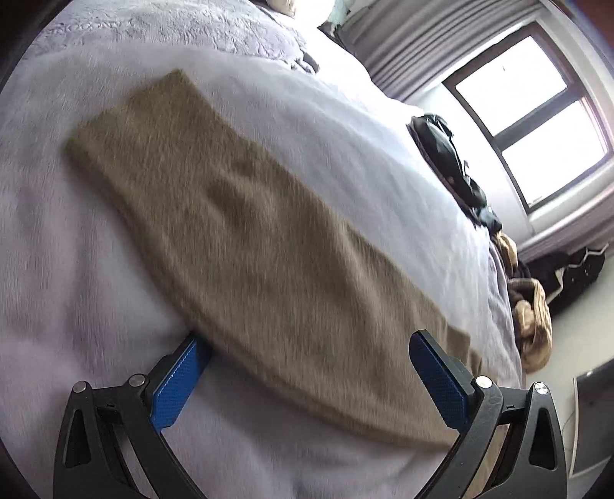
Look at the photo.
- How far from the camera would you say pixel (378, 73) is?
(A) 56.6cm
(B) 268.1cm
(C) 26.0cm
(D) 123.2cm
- (D)
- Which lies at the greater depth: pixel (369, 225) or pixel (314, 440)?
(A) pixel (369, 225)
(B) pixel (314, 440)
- (A)
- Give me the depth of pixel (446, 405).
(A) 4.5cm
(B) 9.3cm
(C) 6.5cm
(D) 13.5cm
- (C)
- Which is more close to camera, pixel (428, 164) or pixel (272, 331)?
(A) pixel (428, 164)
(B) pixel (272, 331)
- (B)
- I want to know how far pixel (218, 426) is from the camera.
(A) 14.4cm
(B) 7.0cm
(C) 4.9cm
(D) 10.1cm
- (B)
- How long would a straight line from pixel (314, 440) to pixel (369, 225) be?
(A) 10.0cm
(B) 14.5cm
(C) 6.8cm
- (B)
